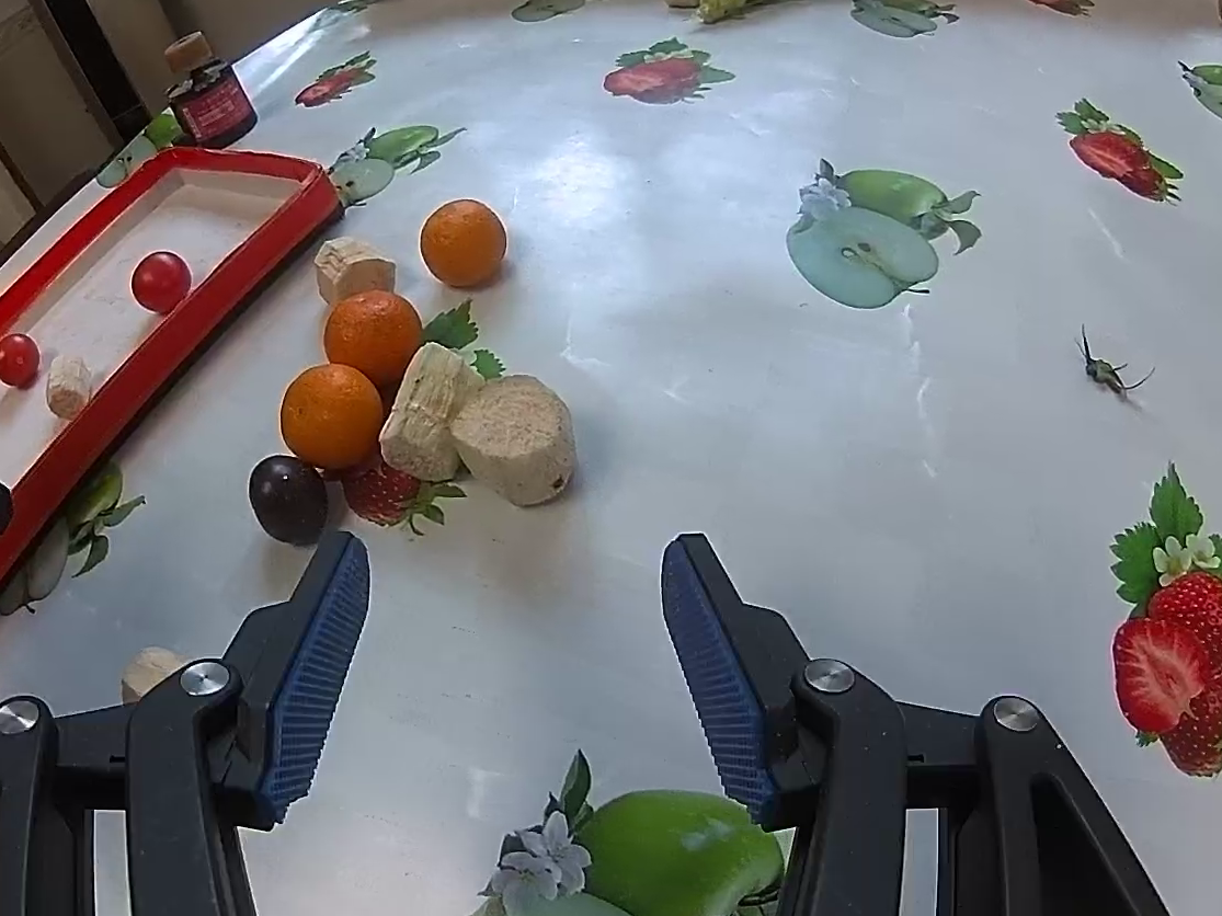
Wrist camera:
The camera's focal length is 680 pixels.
### which is deeper the plum at 288,499 or the tabletop at 714,298
The tabletop

### The plum at 288,499 — how wide is it in reality?
Approximately 29 mm

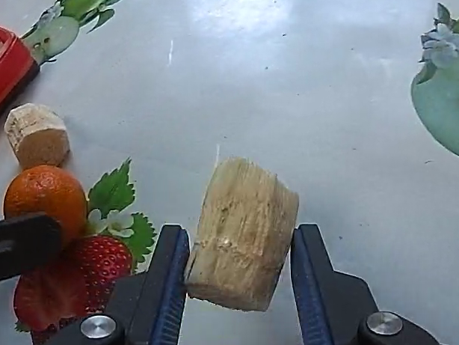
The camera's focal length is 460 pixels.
### The pale chunk at 242,233 — how wide is it in reality?
Approximately 23 mm

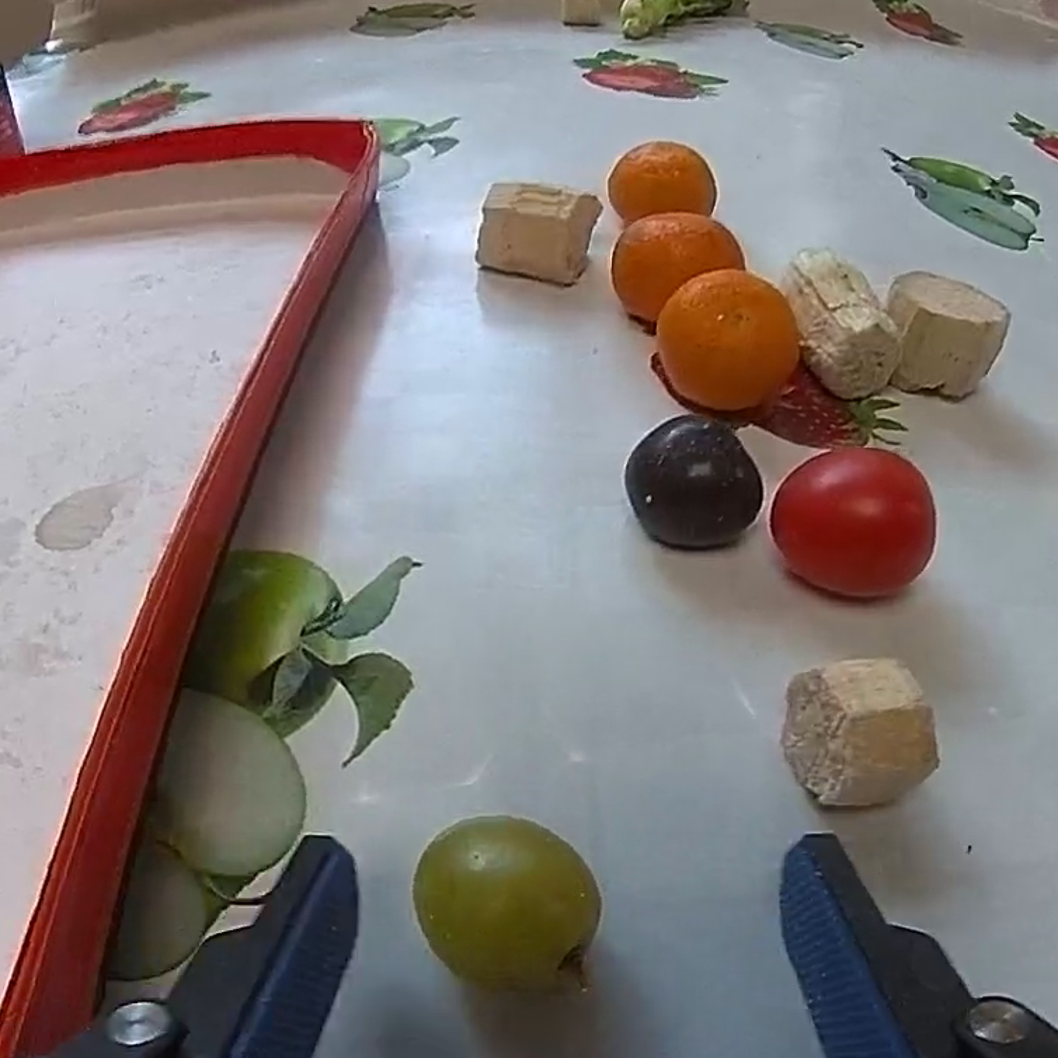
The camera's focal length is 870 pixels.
### The green grape at 508,901 — how wide is it in reality?
Approximately 27 mm

